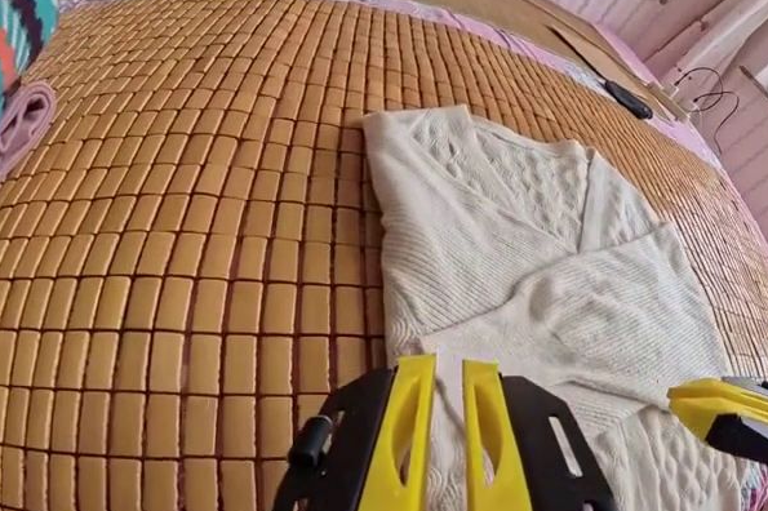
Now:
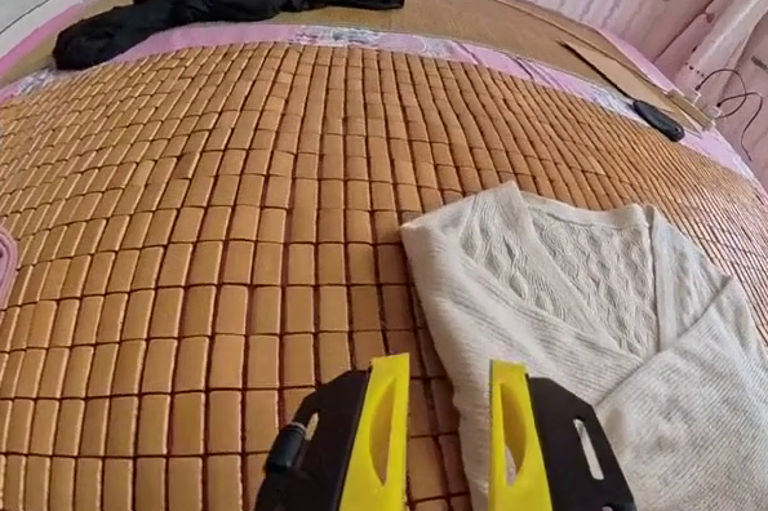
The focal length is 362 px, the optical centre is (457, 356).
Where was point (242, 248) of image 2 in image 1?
[238, 116]
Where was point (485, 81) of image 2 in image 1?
[464, 41]
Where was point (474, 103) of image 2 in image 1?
[448, 54]
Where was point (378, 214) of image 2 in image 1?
[348, 111]
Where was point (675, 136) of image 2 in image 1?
[641, 114]
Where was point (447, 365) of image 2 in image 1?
[379, 196]
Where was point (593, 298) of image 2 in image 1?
[521, 195]
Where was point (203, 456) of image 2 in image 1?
[175, 235]
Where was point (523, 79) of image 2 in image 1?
[500, 45]
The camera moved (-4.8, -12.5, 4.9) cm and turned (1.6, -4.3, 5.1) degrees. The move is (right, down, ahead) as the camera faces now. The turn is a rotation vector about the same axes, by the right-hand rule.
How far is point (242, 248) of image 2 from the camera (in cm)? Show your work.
Match in image 1: (238, 116)
Lens distortion: too large to triangulate
Depth by eye ≈ 24.4 cm
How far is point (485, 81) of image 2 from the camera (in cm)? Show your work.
Match in image 1: (464, 41)
Lens distortion: too large to triangulate
Depth by eye ≈ 49.5 cm
